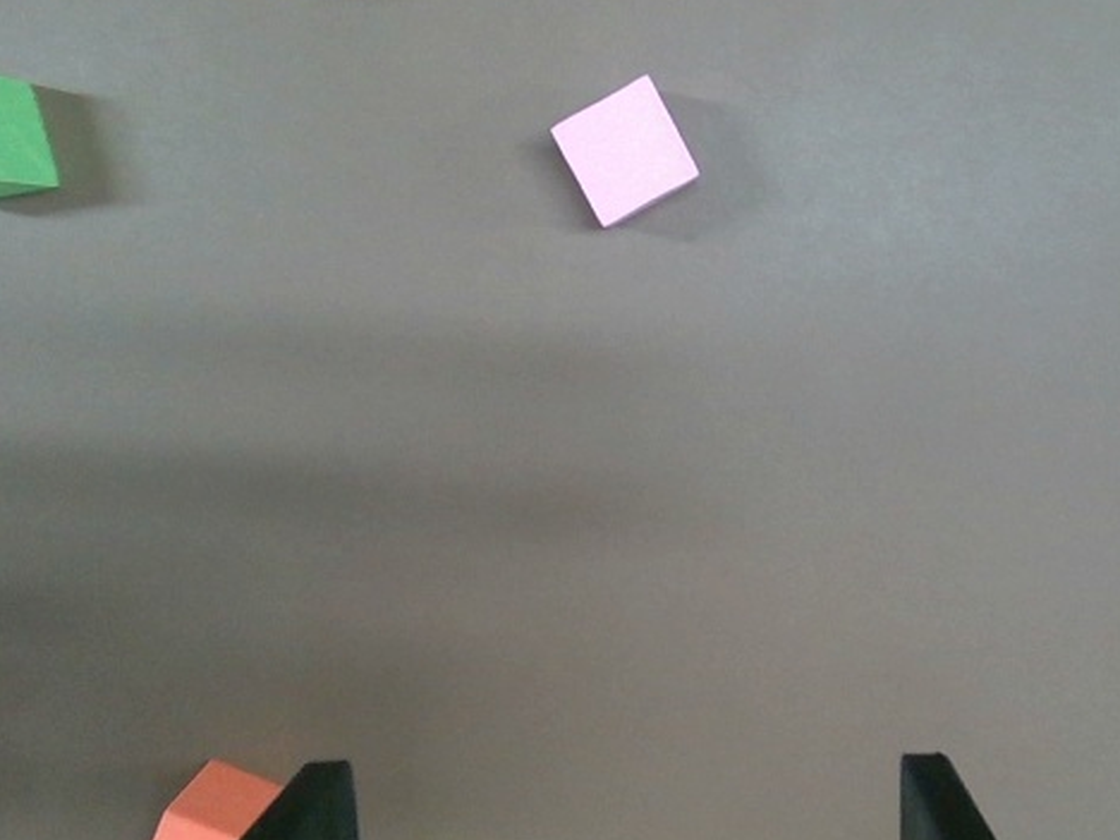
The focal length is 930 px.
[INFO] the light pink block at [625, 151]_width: 5.9 cm.
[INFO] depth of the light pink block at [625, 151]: 49.5 cm.
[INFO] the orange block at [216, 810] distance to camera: 59.1 cm.
